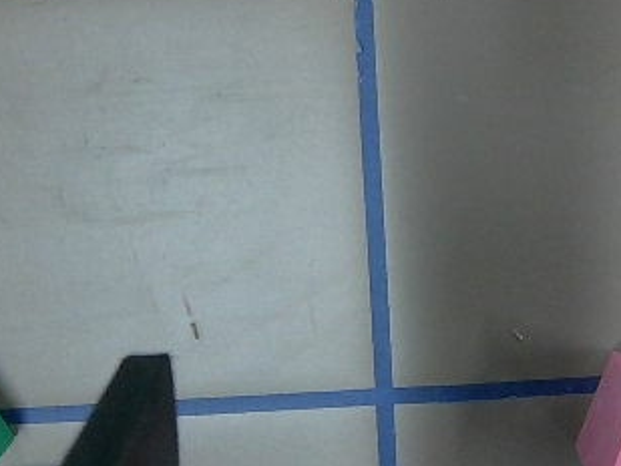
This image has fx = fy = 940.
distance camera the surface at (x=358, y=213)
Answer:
approximately 0.499 meters
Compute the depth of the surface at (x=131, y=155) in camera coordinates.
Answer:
approximately 0.501 meters
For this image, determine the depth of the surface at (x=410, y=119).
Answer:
approximately 0.484 meters
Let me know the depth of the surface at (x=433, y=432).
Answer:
approximately 0.527 meters
